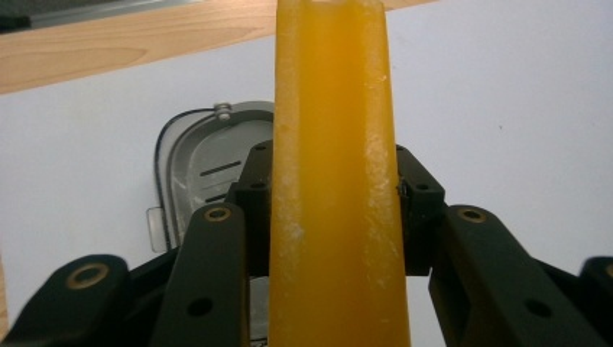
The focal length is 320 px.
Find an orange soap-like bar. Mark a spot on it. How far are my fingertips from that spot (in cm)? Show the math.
Where the fingertips would meet: at (320, 160), depth ≈ 10.8 cm
Orange soap-like bar: at (337, 259), depth ≈ 7.5 cm
Forward = object depth − fingertip depth = 7.5 − 10.8 = -3.3 cm
Right of the fingertips ≈ 0.3 cm
Down from the fingertips ≈ 2.5 cm
Distance = √(forward² + right² + down²) = √((-3.3)² + 0.3² + 2.5²) = 4.2 cm
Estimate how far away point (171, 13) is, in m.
0.241
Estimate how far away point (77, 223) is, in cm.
18.7
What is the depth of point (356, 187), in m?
0.079
